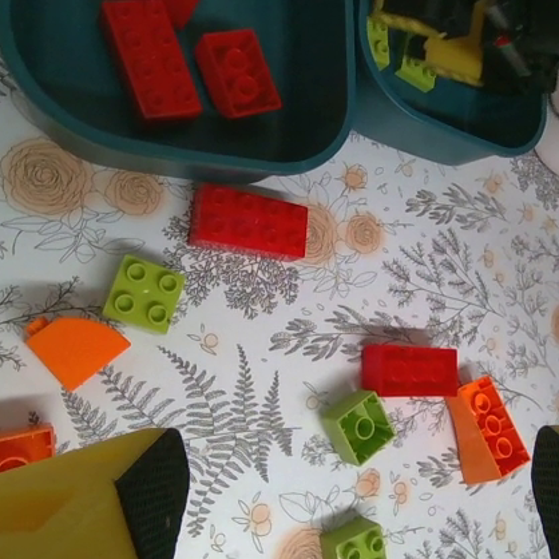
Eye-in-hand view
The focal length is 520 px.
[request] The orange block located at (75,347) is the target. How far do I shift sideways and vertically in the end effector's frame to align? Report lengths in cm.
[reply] The in-plane displacement from the gripper axis to the orange block located at (75,347) amounts to 12.1 centimeters left and 6.0 centimeters down.
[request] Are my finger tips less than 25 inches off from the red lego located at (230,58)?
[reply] Yes.
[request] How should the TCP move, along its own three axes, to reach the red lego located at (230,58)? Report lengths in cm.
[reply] In the end effector's own frame, reaching the red lego located at (230,58) takes a move of 7.0 centimeters left, 4.7 centimeters up and 24.4 centimeters forward.
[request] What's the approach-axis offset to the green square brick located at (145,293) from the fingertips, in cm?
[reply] Around 15.2 centimeters forward.
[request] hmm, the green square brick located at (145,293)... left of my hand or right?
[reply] It's left for the green square brick located at (145,293).
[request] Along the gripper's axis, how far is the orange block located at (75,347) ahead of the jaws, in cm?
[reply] 11.5 centimeters ahead.
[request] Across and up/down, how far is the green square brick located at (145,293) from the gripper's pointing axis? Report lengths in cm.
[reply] The sideways and vertical offset from the gripper's axis to the green square brick located at (145,293) is 10.2 centimeters left and 5.4 centimeters down.
